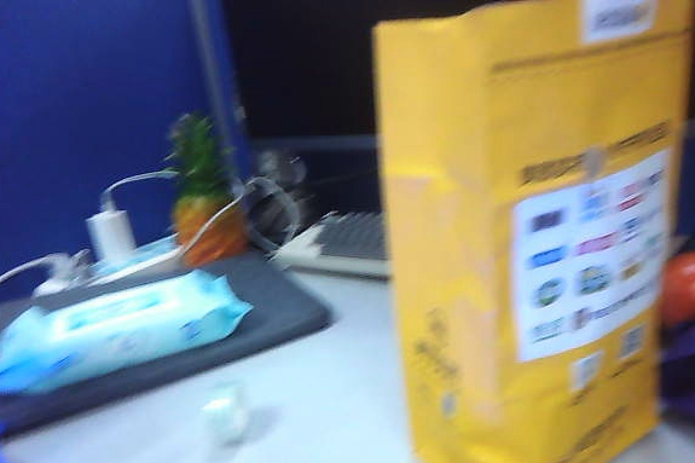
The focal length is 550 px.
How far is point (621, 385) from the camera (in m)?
0.336
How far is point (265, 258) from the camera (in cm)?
79.9
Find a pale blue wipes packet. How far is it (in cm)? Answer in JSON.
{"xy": [46, 351], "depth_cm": 48.8}
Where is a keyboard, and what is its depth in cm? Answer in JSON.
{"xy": [345, 244], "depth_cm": 76.6}
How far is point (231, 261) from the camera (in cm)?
79.9
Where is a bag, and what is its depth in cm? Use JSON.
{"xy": [532, 115], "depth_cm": 23.7}
